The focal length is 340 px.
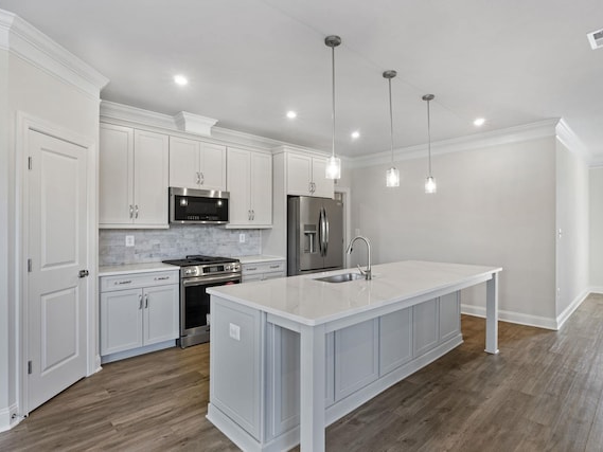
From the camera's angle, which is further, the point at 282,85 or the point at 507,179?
the point at 507,179

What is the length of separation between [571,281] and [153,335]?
18.5 feet

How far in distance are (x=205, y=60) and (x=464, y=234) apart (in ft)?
13.4

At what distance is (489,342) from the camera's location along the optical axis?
3.50m

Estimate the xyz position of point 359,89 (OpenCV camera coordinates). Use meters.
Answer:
(0.55, -1.28, 3.21)

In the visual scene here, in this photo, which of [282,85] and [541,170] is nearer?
[282,85]

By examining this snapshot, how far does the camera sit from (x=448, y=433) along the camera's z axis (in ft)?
7.06

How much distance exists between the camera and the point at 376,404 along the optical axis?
8.22 feet

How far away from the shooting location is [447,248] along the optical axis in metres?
5.09

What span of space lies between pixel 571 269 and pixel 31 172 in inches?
251

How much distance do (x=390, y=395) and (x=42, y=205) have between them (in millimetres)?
2942

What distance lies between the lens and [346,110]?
3798 millimetres

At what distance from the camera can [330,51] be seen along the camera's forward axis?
8.28ft

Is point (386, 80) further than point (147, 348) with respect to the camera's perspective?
No

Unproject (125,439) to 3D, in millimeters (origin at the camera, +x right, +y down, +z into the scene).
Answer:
(-1070, 1305, 2144)

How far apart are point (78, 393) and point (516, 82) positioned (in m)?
4.46

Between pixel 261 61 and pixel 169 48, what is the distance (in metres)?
0.67

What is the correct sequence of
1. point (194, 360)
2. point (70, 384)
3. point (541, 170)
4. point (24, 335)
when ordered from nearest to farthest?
1. point (24, 335)
2. point (70, 384)
3. point (194, 360)
4. point (541, 170)

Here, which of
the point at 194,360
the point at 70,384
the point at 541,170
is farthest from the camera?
the point at 541,170

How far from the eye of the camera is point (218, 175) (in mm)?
4384

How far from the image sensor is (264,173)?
4.89 m

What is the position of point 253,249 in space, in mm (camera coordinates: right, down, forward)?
(-700, 344, 5125)

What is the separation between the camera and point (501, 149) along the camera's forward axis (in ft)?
14.9
